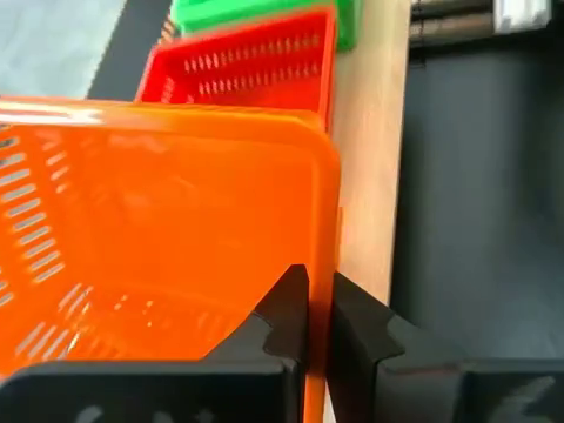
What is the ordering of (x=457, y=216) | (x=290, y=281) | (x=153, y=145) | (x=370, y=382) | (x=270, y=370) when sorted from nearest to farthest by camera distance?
(x=270, y=370), (x=370, y=382), (x=290, y=281), (x=153, y=145), (x=457, y=216)

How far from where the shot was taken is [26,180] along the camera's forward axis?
0.549ft

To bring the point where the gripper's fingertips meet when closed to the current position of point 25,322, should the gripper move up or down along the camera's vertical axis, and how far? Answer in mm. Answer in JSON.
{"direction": "down", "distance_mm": 31}

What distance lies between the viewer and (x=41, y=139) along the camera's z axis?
0.167 m

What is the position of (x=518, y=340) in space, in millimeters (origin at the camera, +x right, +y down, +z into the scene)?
(204, 111, 326)

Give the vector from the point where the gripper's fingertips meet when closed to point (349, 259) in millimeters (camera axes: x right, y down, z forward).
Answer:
(36, 11, 142)

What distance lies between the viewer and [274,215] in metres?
0.151

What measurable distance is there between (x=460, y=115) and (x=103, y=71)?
0.612 m

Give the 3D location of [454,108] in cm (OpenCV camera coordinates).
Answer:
(19.3, -11.5, 42.8)

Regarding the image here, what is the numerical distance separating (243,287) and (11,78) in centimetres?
311.2

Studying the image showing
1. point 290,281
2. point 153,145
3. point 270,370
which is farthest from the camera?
point 153,145

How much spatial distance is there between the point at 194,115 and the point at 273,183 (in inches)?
2.80

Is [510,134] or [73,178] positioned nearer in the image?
[73,178]

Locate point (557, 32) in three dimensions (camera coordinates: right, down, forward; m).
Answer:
(0.299, -0.194, 0.414)

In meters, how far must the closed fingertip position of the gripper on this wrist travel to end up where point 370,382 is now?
0.050

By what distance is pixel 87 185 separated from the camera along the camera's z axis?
0.565 feet

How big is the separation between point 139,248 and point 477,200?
0.334m

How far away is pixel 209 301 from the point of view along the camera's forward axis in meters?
0.178

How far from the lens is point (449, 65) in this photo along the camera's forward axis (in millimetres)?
451

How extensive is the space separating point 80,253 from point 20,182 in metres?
0.043

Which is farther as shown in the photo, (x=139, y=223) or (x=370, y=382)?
(x=139, y=223)

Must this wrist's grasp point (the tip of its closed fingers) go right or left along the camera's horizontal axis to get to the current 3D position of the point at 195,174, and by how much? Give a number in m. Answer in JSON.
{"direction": "left", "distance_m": 0.044}

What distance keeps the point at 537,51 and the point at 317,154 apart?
0.472 m

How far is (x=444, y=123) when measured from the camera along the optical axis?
0.425 m

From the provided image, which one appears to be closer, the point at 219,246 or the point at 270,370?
the point at 270,370

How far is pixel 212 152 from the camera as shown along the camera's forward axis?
14.8 centimetres

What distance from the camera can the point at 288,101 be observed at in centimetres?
31.4
